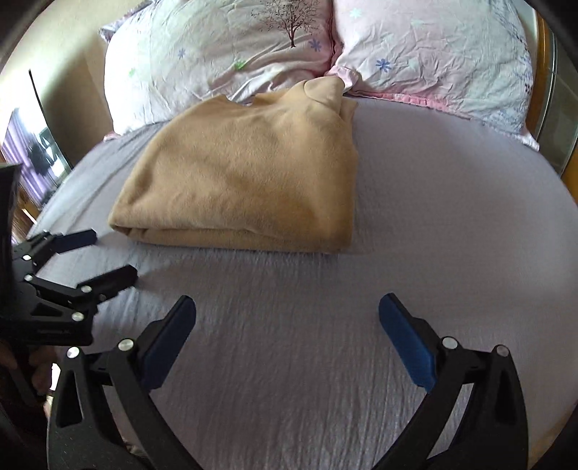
I'm trying to figure out if point (x=455, y=169) or point (x=419, y=278) is closer to the camera. Which? -> Point (x=419, y=278)
Of the bed at (x=452, y=217) and point (x=395, y=389), is the latter farther from the camera? Write can't see it for anything that's not in the picture. -> No
What distance separates point (x=107, y=233) from the camera? Round it. -> 20 centimetres
